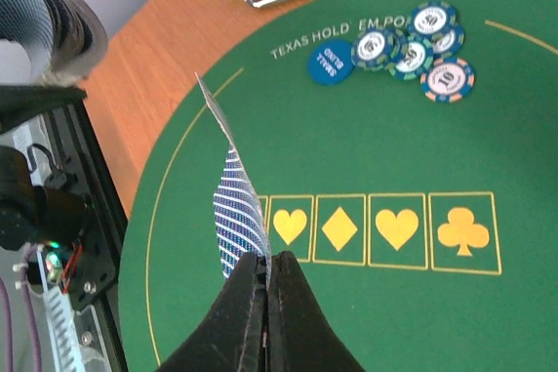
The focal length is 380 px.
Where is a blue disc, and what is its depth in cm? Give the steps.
Position in the image: (331, 65)
Opposite edges: (307, 64), (351, 60)
Apparent size = sqrt((351 - 307)^2 + (64 - 60)^2) = 44 px
Actual size: about 4.4 cm
Depth = focal length * actual size / apparent size = 380 * 4.4 / 44 = 38.0 cm
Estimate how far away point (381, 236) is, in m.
0.295
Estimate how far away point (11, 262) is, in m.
0.500
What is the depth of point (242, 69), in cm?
42.6
